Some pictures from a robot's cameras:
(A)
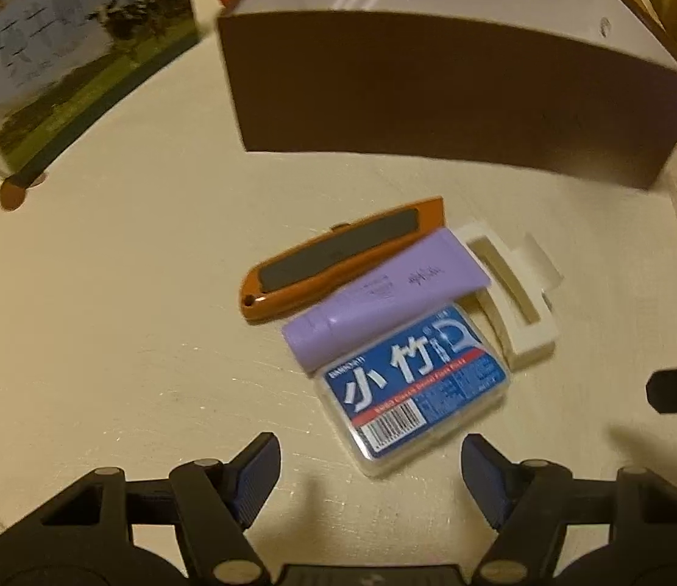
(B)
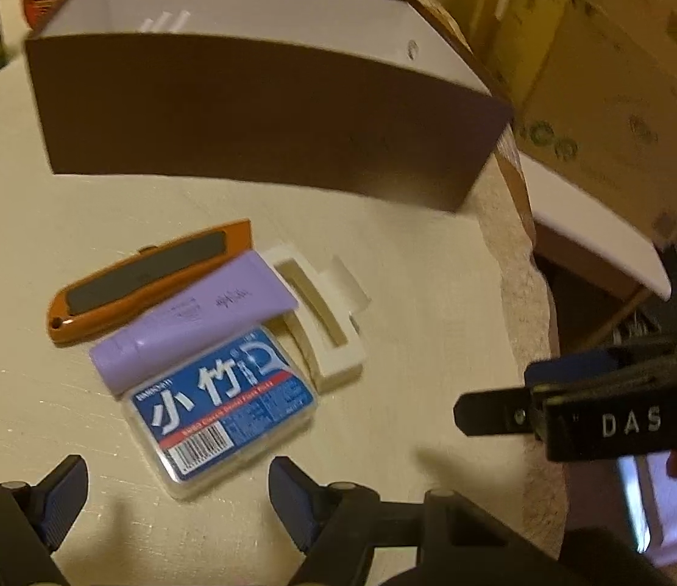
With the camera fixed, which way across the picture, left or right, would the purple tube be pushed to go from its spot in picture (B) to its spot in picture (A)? Right
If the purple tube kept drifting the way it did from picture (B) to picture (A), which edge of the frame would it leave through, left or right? Right
